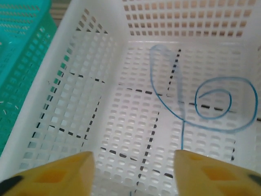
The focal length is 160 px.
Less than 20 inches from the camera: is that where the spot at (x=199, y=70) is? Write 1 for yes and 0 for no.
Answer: 1
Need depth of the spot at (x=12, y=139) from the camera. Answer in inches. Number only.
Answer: 6.1
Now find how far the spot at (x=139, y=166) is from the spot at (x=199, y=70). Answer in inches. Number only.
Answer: 6.2
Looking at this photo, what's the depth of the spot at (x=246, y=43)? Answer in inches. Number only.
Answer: 8.5
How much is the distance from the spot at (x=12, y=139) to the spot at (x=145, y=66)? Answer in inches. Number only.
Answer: 7.7
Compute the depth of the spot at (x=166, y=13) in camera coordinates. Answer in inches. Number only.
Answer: 8.9
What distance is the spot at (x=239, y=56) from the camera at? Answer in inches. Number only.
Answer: 8.6
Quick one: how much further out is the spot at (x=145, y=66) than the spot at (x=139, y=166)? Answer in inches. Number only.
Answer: 1.9
